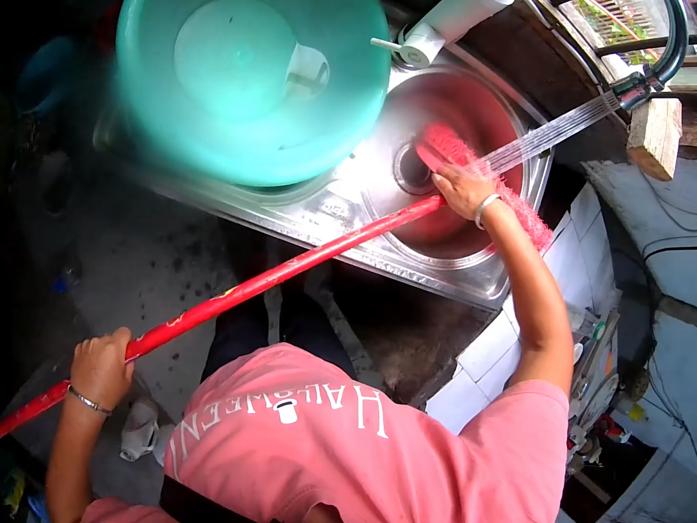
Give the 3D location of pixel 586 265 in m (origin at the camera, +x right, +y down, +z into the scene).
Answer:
(0.649, 0.016, 0.627)

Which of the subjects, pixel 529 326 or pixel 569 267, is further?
pixel 569 267

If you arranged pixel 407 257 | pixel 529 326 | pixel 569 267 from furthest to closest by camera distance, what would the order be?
1. pixel 569 267
2. pixel 407 257
3. pixel 529 326

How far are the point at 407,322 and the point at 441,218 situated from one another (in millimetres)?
302

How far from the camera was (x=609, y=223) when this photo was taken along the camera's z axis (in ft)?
2.37

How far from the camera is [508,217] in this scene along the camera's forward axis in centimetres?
36.4

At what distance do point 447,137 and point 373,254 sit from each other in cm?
30.3

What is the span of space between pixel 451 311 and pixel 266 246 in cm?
77.1

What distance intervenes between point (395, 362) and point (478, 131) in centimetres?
55.8

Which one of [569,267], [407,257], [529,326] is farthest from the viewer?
[569,267]

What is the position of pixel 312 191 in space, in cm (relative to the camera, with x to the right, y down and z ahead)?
(-4.8, -9.3, 38.8)

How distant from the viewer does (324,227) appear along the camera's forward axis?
0.41 metres

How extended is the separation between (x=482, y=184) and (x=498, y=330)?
0.34 m

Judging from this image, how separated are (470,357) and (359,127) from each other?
20.19 inches

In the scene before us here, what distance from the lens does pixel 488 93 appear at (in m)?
0.42

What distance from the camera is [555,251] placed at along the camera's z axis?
60.1cm

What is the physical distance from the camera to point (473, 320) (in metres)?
0.60

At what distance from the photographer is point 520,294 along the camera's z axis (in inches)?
13.00

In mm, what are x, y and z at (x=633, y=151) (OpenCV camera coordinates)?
(443, -170, 278)

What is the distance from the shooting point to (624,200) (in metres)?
0.55

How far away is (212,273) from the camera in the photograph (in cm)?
115.4
